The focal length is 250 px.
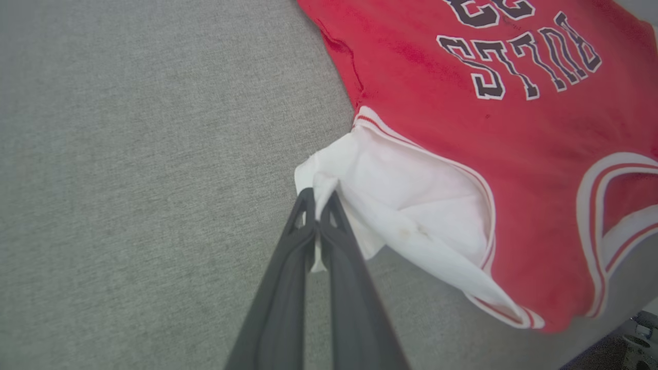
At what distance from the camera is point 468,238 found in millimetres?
143

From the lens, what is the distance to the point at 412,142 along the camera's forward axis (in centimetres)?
16.1

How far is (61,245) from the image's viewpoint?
0.134 m

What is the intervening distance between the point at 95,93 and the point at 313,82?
0.154 meters

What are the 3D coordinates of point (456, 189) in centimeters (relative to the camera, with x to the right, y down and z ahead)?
(8.0, 0.8, 15.4)

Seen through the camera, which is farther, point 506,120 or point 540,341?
point 506,120

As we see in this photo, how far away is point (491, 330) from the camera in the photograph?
0.149 metres

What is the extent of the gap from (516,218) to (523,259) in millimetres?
25

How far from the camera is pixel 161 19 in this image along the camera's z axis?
199 mm

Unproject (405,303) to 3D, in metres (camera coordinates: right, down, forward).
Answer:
(0.046, 0.075, 0.147)

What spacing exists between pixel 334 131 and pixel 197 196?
0.312 feet

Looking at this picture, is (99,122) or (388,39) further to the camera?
(388,39)

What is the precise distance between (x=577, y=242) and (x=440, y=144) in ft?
0.349

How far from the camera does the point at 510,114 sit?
18.1 centimetres

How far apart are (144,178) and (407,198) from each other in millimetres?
159

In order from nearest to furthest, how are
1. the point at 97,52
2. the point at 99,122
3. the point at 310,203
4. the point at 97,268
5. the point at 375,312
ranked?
the point at 375,312 → the point at 310,203 → the point at 97,268 → the point at 99,122 → the point at 97,52

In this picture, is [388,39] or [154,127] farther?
[388,39]

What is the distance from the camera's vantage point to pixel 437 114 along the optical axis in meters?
0.175

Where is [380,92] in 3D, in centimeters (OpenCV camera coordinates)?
(3.7, -6.0, 17.6)

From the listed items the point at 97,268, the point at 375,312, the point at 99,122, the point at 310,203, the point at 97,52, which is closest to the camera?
the point at 375,312

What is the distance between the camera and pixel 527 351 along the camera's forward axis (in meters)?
0.146

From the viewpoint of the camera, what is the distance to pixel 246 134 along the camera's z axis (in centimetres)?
16.4

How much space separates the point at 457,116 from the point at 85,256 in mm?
249
